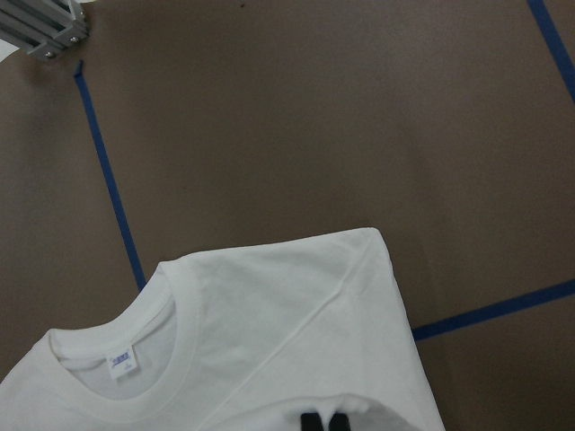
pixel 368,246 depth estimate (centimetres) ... 33.6
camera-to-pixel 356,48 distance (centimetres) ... 35.1
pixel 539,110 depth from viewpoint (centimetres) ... 31.0
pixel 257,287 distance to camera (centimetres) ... 36.2
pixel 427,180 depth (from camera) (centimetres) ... 33.0
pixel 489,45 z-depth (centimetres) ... 32.2
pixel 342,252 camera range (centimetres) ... 34.2
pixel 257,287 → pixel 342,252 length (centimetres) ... 8.1
